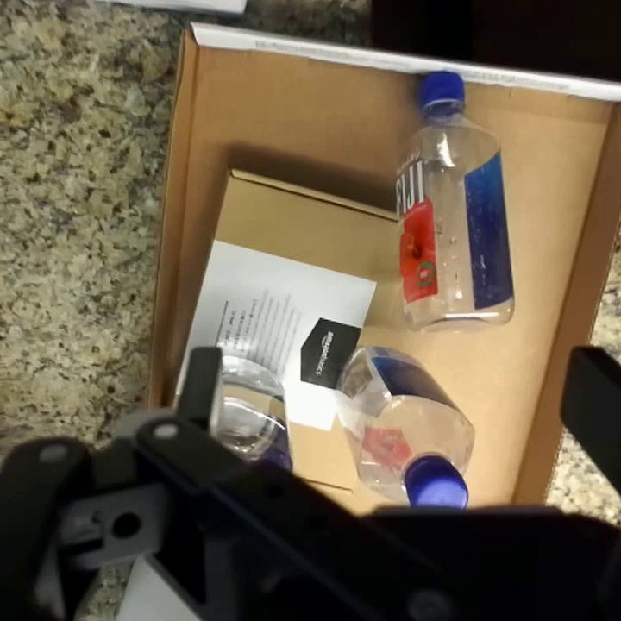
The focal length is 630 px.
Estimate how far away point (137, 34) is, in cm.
45.4
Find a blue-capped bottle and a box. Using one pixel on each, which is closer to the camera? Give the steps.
Blue-capped bottle: pixel (450, 195), depth ~ 40.2 cm
Box: pixel (297, 109), depth ~ 46.6 cm
Compare the depths: 40.2 < 46.6
Closer: blue-capped bottle
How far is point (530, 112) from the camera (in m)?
0.468
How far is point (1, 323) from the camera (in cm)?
50.8
